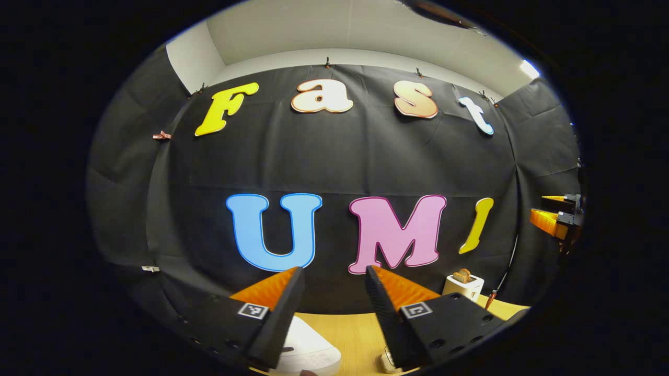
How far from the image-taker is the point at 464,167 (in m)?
0.465

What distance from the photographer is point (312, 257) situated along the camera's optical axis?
19.78 inches

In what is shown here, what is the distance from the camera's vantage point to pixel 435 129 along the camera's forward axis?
0.523 m

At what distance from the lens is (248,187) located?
0.501 m

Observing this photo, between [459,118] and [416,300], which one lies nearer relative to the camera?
[416,300]

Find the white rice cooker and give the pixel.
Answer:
(308,347)

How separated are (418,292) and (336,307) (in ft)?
2.108

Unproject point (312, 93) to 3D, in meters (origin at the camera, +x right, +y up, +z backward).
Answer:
(-0.087, 0.432, -0.532)

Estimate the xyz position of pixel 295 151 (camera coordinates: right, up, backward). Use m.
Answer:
(-0.128, 0.149, -0.511)

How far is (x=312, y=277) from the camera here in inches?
20.06

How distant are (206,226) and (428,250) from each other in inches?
33.05

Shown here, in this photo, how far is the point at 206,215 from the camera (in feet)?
1.619

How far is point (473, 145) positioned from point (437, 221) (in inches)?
14.93

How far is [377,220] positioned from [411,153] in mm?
284

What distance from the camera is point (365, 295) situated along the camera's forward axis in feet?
1.724

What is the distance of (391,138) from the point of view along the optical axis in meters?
0.520

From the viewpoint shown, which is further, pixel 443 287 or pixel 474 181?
pixel 443 287
